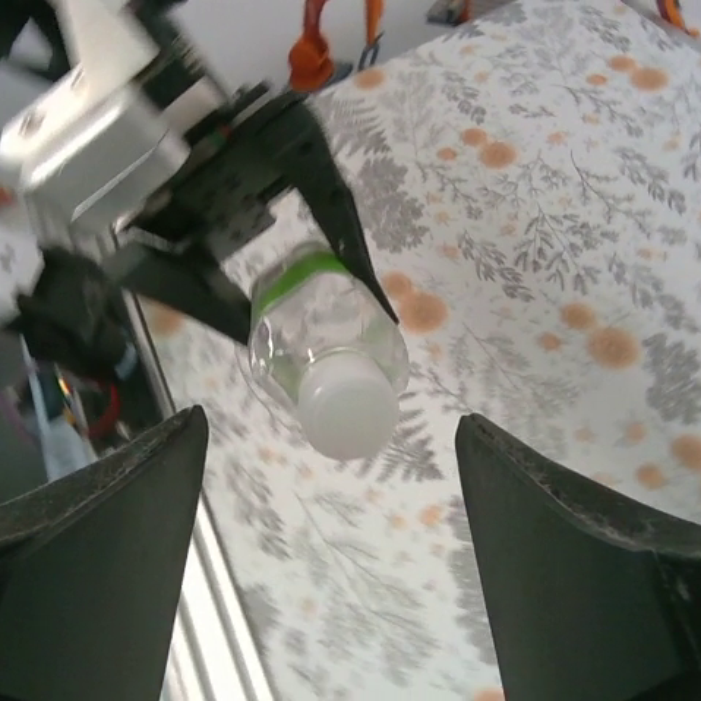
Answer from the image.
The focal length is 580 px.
Q1. Along the gripper's pointing direction, would the pale round cap @ <349, 403> lie beyond a 0.42 inches advance?
A1. yes

Q2. How far is the bottle @ <328, 354> beyond where the jaws currently end, along the gripper axis? No need to be exact.
A2. About 2 inches, forward only.

Q3. Sighting down the gripper, is the bottle @ <328, 354> within 2 inches of that line?
A3. yes

